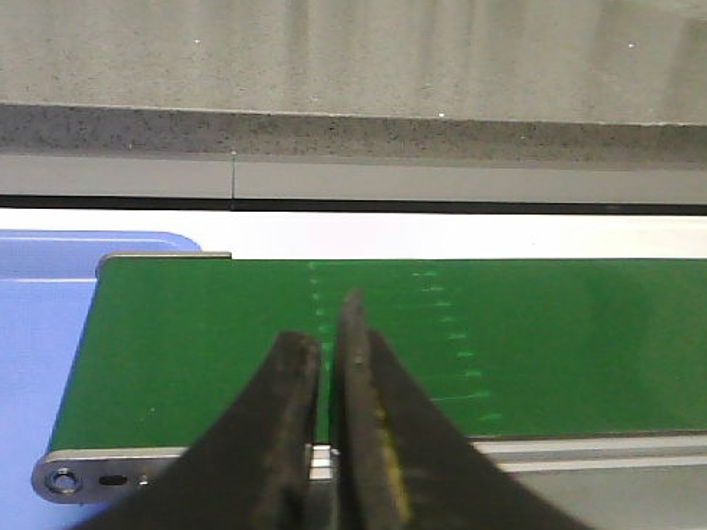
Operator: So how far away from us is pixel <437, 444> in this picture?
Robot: 3.1 in
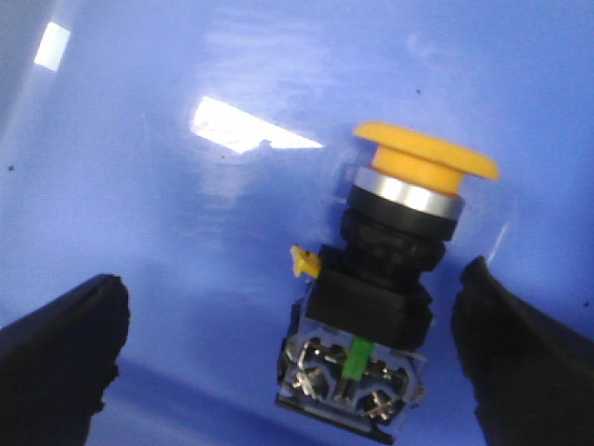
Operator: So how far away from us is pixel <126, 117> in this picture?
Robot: 5.6 in
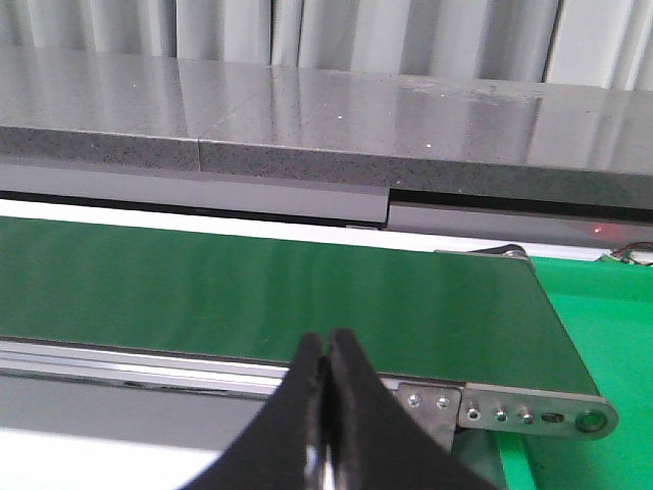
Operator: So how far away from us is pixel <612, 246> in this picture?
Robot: 23.2 in
